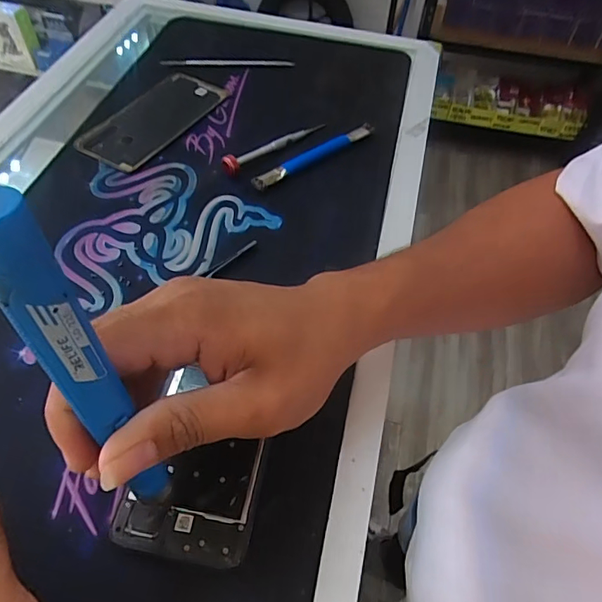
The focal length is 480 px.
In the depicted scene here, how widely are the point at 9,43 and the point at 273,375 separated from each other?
1.69 m

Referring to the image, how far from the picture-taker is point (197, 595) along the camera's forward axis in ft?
0.79

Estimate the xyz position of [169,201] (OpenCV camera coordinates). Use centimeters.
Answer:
(-11.1, -8.3, 40.2)

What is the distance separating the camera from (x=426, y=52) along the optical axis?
1.873 ft

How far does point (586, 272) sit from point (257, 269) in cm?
23.2

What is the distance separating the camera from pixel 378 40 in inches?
22.57

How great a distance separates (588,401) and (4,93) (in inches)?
79.91

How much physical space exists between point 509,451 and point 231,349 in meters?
0.18

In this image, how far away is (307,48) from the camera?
0.57 metres

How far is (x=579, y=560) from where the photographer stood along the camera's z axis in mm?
193

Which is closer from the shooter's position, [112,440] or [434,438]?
[112,440]

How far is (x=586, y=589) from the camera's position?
18.6cm

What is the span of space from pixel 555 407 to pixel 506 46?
6.635ft

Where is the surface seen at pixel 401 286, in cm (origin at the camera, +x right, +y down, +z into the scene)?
(5.3, -0.8, 25.4)

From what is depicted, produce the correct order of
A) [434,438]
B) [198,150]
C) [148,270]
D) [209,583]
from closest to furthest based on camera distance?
[209,583], [148,270], [198,150], [434,438]

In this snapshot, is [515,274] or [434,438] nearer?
[515,274]

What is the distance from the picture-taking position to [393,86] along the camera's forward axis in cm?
53.0

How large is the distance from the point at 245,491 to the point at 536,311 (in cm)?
23.2

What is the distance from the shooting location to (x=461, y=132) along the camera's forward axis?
6.573 ft

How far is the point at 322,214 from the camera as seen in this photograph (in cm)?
39.4

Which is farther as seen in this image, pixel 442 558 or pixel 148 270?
pixel 148 270

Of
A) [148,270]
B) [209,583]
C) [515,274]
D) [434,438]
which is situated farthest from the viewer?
[434,438]

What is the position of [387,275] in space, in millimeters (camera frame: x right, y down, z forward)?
(46, -14, 255)
